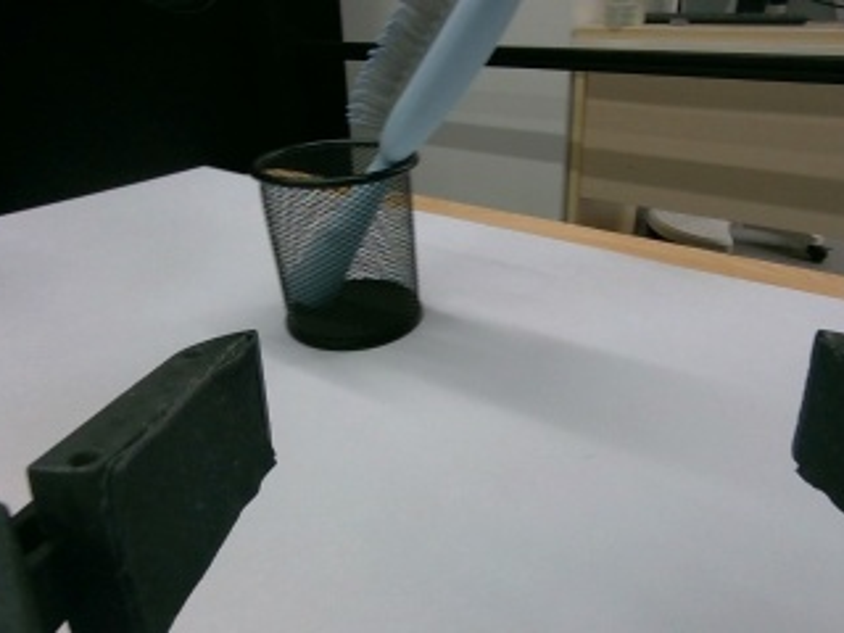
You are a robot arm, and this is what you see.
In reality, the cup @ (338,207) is 2.9 inches wide.
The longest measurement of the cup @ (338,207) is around 5.0 inches.
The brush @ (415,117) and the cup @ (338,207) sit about 2.3 inches from each other.
